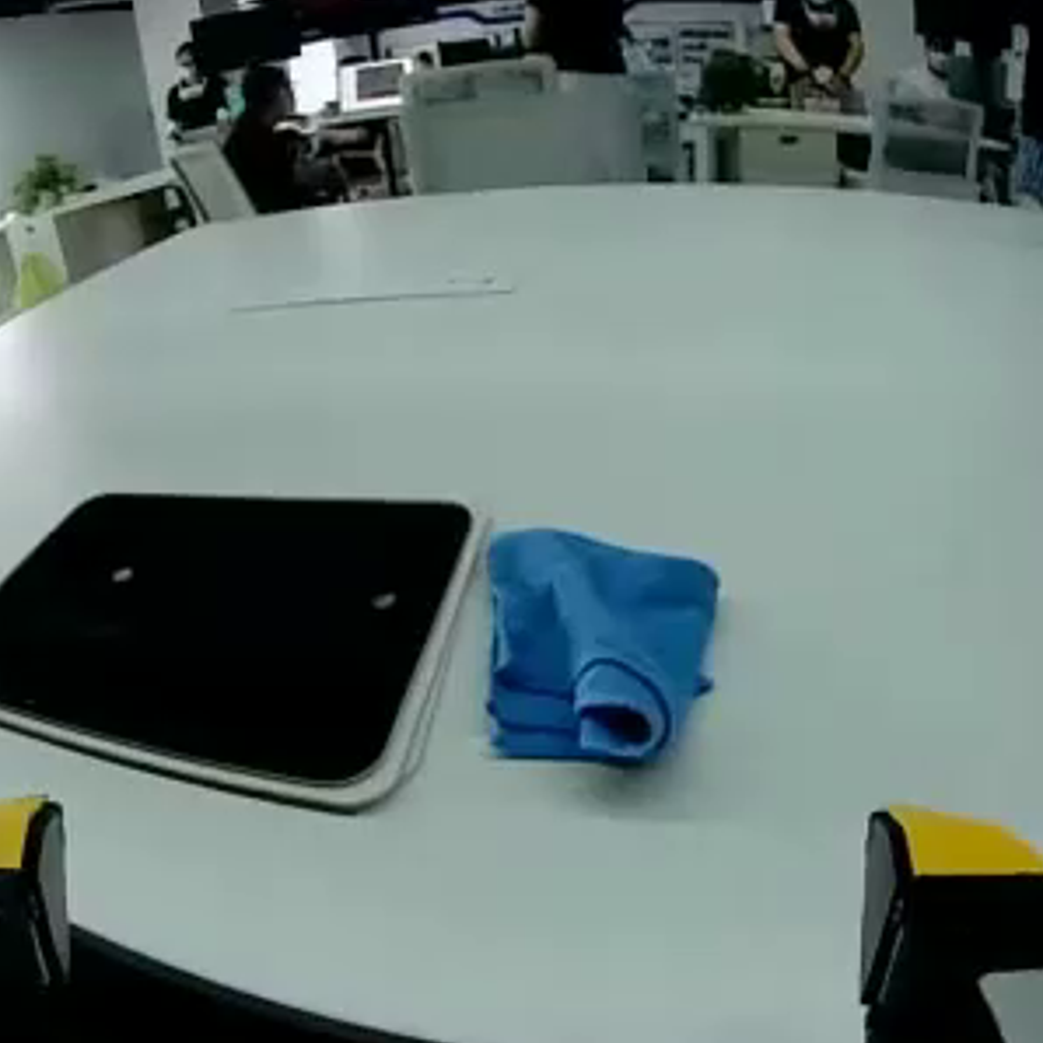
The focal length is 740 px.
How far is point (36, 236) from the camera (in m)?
3.464
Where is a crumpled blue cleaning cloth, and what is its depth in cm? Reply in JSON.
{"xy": [600, 649], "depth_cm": 20.7}
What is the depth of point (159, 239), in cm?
429.4
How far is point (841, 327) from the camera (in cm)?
48.3
